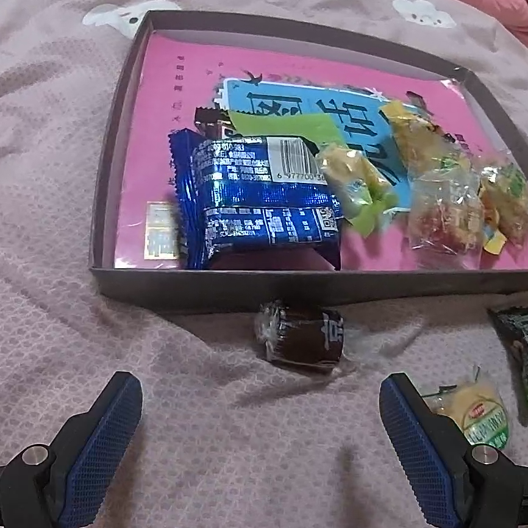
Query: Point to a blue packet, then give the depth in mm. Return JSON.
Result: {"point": [253, 202], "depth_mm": 140}
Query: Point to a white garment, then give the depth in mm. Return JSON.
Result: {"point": null, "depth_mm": null}
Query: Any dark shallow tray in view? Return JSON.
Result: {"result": true}
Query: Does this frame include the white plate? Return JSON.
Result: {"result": false}
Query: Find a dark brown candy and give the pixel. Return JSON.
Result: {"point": [299, 338]}
